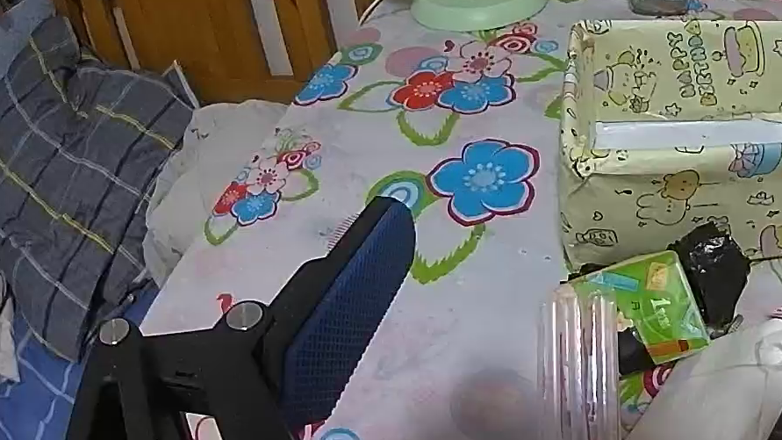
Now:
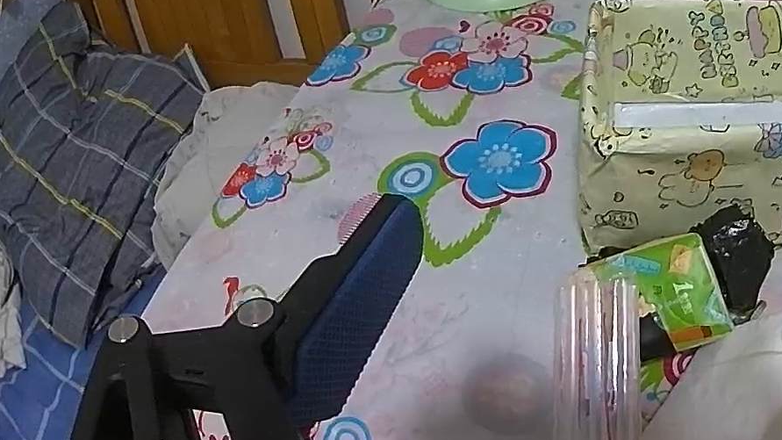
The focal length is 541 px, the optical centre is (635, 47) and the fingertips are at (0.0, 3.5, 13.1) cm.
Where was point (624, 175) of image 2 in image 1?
[602, 195]
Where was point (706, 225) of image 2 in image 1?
[683, 242]
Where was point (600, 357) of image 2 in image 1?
[580, 370]
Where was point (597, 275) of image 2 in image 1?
[577, 292]
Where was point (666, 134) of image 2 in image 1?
[643, 156]
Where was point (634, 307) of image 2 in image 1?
[613, 323]
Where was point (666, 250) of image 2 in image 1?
[644, 267]
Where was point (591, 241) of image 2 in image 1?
[573, 259]
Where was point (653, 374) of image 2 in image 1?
[633, 387]
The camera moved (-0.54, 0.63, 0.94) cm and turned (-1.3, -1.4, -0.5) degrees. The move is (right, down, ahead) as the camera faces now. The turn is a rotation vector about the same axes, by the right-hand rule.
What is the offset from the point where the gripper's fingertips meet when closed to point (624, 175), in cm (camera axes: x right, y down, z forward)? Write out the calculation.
Match in image 1: (602, 195)
Lens distortion: small
Corrected for the turn = (602, 195) rotated by (1.3, 1.4, 0.5) degrees = (614, 181)
Shift in x = 614 − 624 = -10 px
Pixels from centre = 614 − 635 = -21 px
Depth = (focal length × move right − pixels from centre × move ahead) / shift = (541 × (-0.54) − (-21) × 0.94) / (-10) = (-292.14 − (-19.74)) / (-10) = -272.4 / (-10) = 27.2 cm
Right of the camera = (x − centre x) × depth / focal length = (624 − 635) × 27.2 / 541 = -0.6 cm
Down from the camera = (y − centre y) × depth / focal length = (175 − 47) × 27.2 / 541 = 6.4 cm
Offset = (right, down, depth) − fingertips = (-0.6, 6.4, 27.2) − (0.0, 3.5, 13.1) = (-0.6, 2.9, 14.1) cm
Would closing now pinch that exact spot? no
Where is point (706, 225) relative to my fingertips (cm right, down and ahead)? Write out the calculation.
Match in image 1: (683, 242)
Lens distortion: too large to triangulate
Depth ≈ 27.8 cm
Right of the camera ≈ 3.8 cm
Down from the camera ≈ 9.5 cm
Offset = (right, down, depth) − fingertips = (3.8, 9.5, 27.8) − (0.0, 3.5, 13.1) = (3.8, 6.0, 14.7) cm
Would closing now pinch that exact spot? no
